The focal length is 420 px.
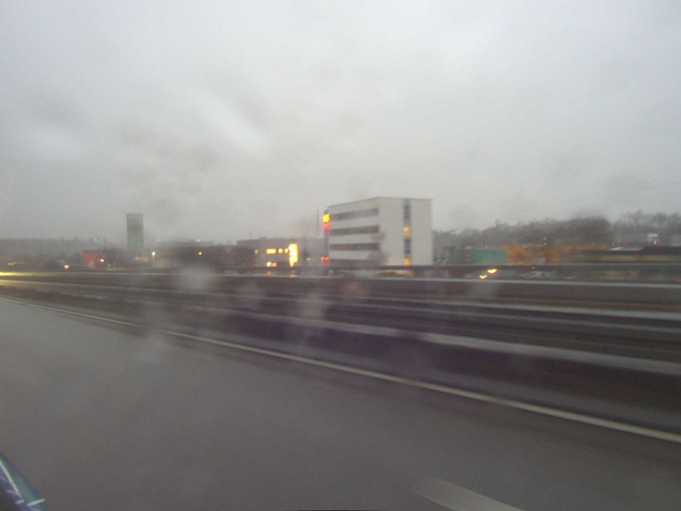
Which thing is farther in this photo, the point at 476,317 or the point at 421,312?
the point at 421,312

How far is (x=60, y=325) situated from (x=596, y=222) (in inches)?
1950

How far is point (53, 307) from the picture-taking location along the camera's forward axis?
14.9 meters

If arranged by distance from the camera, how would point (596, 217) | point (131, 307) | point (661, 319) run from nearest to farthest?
point (661, 319) → point (131, 307) → point (596, 217)

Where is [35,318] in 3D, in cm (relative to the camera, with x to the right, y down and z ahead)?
(-863, 173, 1198)

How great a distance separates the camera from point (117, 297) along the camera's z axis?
1290cm

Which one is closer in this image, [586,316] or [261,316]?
[586,316]

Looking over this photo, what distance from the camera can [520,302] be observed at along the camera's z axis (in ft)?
18.0

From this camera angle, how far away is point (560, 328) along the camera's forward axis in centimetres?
486

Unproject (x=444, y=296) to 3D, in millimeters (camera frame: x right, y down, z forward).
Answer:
(1477, 562, 6016)

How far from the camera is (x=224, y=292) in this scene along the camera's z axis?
418 inches

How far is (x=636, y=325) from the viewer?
4536 millimetres

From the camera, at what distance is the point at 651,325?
4.76m

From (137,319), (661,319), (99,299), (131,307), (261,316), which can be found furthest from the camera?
(99,299)

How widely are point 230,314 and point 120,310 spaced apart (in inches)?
173

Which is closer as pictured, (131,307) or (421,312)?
(421,312)

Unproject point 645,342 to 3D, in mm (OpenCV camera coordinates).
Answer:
(3079, 852, 4313)

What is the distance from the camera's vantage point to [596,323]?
4.68m

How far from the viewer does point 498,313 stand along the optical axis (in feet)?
19.8

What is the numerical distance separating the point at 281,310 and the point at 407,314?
2680 mm

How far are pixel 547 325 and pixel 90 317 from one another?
474 inches

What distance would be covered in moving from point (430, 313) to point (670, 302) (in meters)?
2.63

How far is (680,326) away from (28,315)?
1542 centimetres
